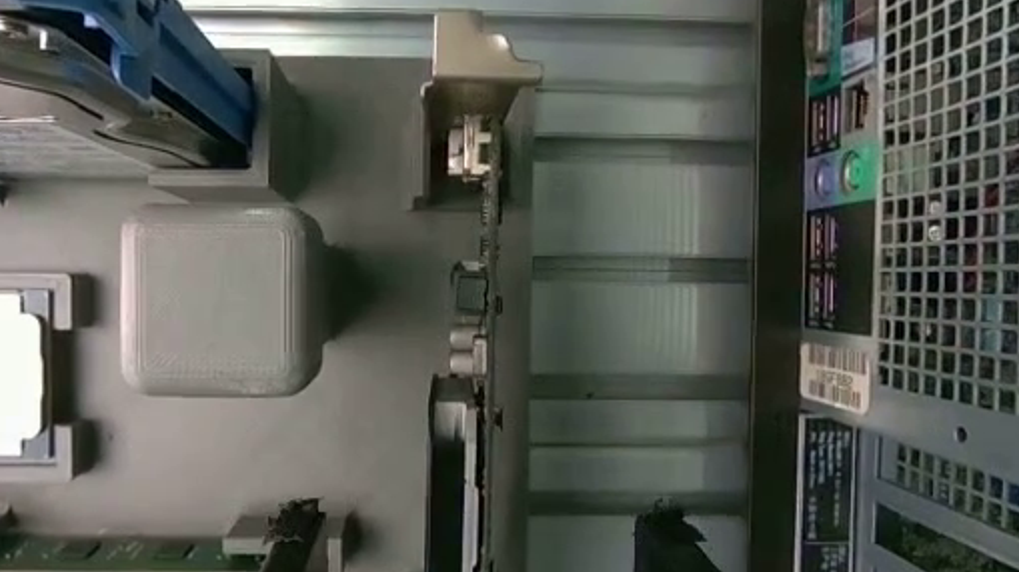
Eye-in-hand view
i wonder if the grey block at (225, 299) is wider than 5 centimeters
No
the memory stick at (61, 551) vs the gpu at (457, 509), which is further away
memory stick
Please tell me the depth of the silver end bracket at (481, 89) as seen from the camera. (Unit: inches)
5.6
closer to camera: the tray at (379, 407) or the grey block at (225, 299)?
grey block
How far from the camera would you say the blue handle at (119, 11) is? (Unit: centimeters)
11.4
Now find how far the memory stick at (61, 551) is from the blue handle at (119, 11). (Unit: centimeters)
18.6
